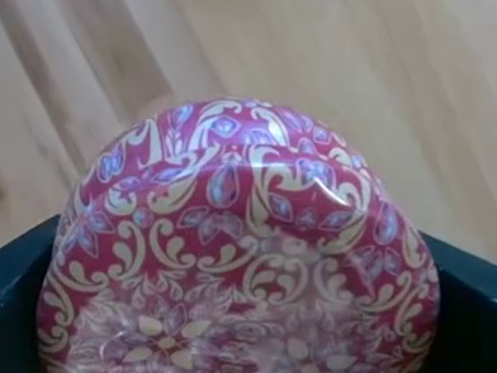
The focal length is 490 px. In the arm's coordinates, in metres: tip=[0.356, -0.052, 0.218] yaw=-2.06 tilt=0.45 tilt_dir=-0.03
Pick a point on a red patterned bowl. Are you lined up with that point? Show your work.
Red patterned bowl: at (238, 260)
Where the gripper would land: (228, 233)
Offset right in the image ~ 0.006 m
Offset up in the image ~ 0.001 m
Image right, in the arm's axes = (cos(yaw), sin(yaw)) = (cos(-2.06), sin(-2.06)) = (-0.470, -0.883)
Image up, in the arm's axes = (-sin(yaw), cos(yaw)) = (0.883, -0.470)
Move = offset right * image right + offset up * image up = 0.006 * (-0.470, -0.883) + 0.001 * (0.883, -0.470) = (-0.002, -0.006) m
New position = tip + move = (0.356, -0.052) + (-0.002, -0.006) = (0.354, -0.058) m
Length of the move = sqrt((-0.002)**2 + (-0.006)**2) = 0.006 m
Lined up (within 0.02 m)? 0.006 < 0.02, so yes
